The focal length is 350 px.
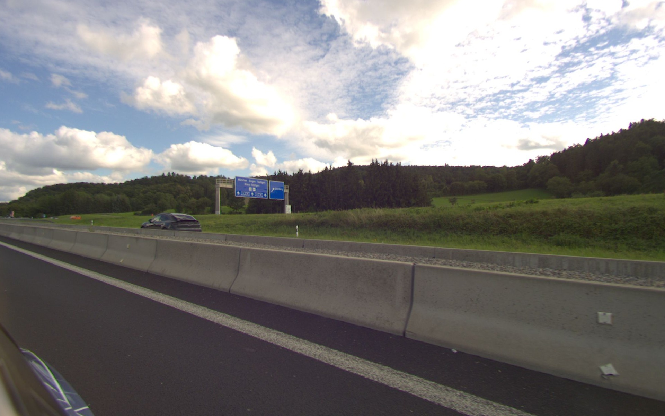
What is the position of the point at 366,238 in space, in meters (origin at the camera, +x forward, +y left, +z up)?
(26.40, -2.97, -2.32)

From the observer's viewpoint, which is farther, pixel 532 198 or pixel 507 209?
pixel 532 198

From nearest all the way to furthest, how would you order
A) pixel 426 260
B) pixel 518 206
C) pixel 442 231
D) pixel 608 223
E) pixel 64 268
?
1. pixel 426 260
2. pixel 64 268
3. pixel 608 223
4. pixel 442 231
5. pixel 518 206

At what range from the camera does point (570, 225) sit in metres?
19.6

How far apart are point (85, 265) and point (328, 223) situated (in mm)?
22105

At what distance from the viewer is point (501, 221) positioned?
2203cm

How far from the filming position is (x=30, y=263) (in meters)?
10.9

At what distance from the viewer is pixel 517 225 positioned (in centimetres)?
2140

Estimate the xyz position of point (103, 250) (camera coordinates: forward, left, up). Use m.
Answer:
(11.09, 7.18, -1.34)

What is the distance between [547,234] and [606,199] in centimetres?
873

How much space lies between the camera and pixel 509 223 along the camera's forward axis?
71.3 ft

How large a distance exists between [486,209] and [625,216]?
8028mm

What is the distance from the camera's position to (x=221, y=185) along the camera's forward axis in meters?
67.0

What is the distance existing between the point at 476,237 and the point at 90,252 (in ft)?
66.2

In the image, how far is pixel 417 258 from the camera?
622 centimetres

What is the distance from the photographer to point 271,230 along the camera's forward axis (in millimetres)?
34810

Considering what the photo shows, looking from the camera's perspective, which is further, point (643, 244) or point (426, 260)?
point (643, 244)

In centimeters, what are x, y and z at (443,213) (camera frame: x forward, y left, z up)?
(2545, -854, -43)

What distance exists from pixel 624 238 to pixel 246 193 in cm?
6294

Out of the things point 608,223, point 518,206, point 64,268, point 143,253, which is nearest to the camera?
point 143,253

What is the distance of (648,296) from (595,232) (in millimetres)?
19627

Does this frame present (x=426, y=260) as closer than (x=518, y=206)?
Yes

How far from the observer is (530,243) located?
19.6 m
